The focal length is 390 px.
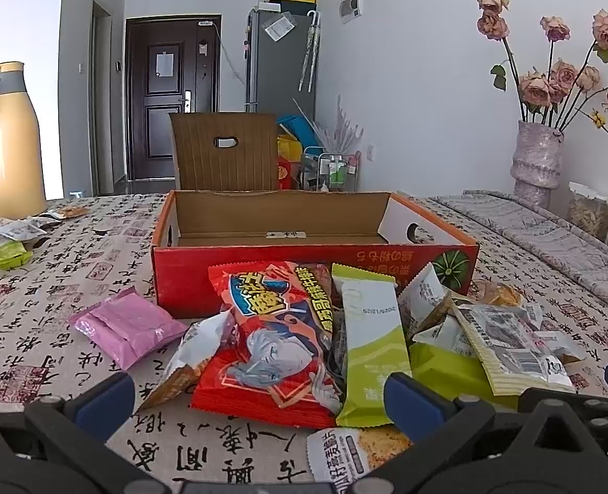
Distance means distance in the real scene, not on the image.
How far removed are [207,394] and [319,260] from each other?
16.7cm

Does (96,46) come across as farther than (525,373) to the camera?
Yes

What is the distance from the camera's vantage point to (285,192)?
54.2cm

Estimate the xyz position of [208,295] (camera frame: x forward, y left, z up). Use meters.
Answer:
(0.331, 0.083, -0.041)

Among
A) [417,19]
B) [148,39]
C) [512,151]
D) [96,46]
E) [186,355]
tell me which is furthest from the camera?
[148,39]

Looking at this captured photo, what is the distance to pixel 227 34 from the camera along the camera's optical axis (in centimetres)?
421.4

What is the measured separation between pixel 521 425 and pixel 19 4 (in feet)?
10.672

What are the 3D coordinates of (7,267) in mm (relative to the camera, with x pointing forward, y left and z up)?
(390, 372, -19)

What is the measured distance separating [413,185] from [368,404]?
1.575 metres

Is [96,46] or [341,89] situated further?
[96,46]

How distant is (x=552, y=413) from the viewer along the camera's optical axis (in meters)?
0.075

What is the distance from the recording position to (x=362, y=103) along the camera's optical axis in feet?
7.201

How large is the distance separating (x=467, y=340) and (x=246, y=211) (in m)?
0.350

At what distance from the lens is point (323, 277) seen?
1.023 ft

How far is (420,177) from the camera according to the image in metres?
1.625

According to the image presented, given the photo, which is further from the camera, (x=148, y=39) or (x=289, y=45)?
(x=148, y=39)

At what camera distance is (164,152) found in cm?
450.1

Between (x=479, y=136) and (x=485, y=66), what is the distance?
24.8cm

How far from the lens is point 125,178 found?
425.0 cm

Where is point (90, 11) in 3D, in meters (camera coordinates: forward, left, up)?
(2.643, 1.803, 2.160)

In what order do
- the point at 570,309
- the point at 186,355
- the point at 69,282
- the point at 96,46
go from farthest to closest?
the point at 96,46 → the point at 570,309 → the point at 69,282 → the point at 186,355

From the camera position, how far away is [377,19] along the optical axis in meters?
1.876

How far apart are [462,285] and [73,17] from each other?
10.674ft
